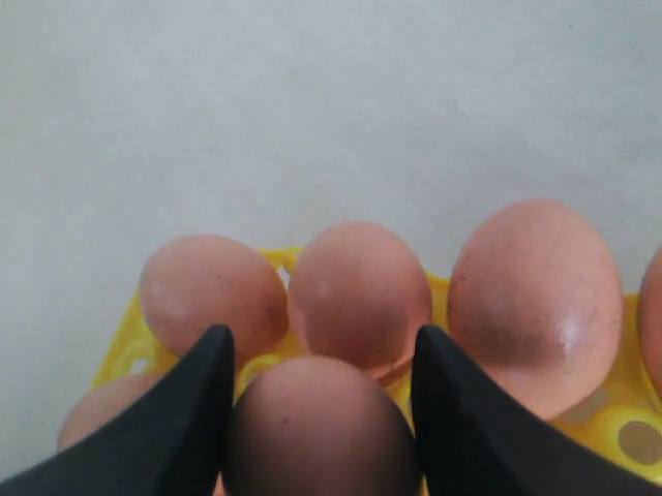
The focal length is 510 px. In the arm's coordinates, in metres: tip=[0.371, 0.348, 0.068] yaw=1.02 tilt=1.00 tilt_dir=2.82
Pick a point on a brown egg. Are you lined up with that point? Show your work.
Brown egg: pixel (316, 429)
Spot straight below the gripper: (327, 362)
Offset right in the image ≈ 0.004 m
Offset up in the image ≈ -0.020 m
Image right, in the arm's axes = (cos(yaw), sin(yaw)) = (cos(1.02), sin(1.02)) = (0.523, 0.852)
Image up, in the arm's axes = (-sin(yaw), cos(yaw)) = (-0.852, 0.523)
Move = offset right × image right + offset up × image up = 0.004 × (0.523, 0.852) + (-0.020) × (-0.852, 0.523) = (0.019, -0.007) m
Target = tip + move = (0.371, 0.348) + (0.019, -0.007) = (0.390, 0.341) m
Distance to move = √(0.019² + (-0.007)²) = 0.02025 m
Lined up (within 0.02 m)? 0.02025 ≥ 0.02, so no
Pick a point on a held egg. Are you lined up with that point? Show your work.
Held egg: pixel (357, 289)
Spot straight below the gripper: (327, 362)
Offset right in the image ≈ 0.006 m
Offset up in the image ≈ 0.020 m
Image right, in the arm's axes = (cos(yaw), sin(yaw)) = (cos(1.02), sin(1.02)) = (0.523, 0.852)
Image up, in the arm's axes = (-sin(yaw), cos(yaw)) = (-0.852, 0.523)
Move = offset right × image right + offset up × image up = 0.006 × (0.523, 0.852) + 0.020 × (-0.852, 0.523) = (-0.014, 0.016) m
Target = tip + move = (0.371, 0.348) + (-0.014, 0.016) = (0.357, 0.364) m
Distance to move = √((-0.014)² + 0.016²) = 0.021 m
Lined up (within 0.02 m)? 0.021 ≥ 0.02, so no
